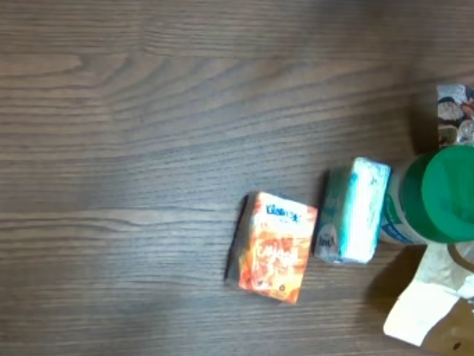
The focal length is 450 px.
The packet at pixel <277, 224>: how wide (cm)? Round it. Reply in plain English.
Side to side, the width of the packet at pixel <277, 224> is about 6 centimetres.

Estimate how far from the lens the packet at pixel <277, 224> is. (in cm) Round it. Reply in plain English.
The packet at pixel <277, 224> appears at a camera distance of 34 centimetres.

